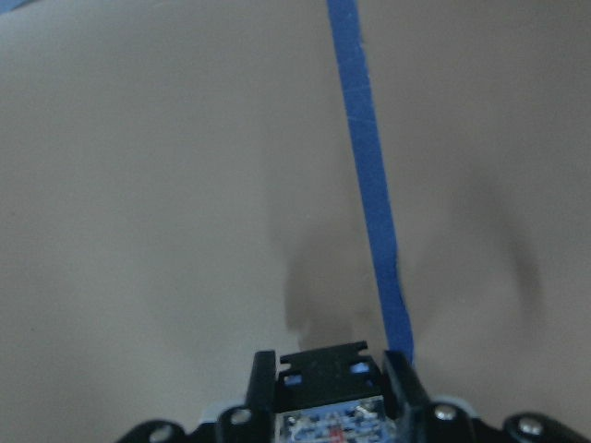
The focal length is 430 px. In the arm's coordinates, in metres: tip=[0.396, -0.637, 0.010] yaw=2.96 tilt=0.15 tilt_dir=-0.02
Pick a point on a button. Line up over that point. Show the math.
Button: pixel (330, 420)
Spot straight below the gripper: (329, 377)
Offset right in the image ≈ 0.002 m
Offset up in the image ≈ -0.002 m
Image right, in the arm's axes = (cos(yaw), sin(yaw)) = (cos(2.96), sin(2.96)) = (-0.984, 0.181)
Image up, in the arm's axes = (-sin(yaw), cos(yaw)) = (-0.181, -0.984)
Move = offset right × image right + offset up × image up = 0.002 × (-0.984, 0.181) + (-0.002) × (-0.181, -0.984) = (-0.002, 0.002) m
Goal = tip + move = (0.396, -0.637) + (-0.002, 0.002) = (0.394, -0.635) m
Length of the move = √((-0.002)² + 0.002²) = 0.003 m
Lined up before moving (within 0.02 m)? 0.003 < 0.02, so yes
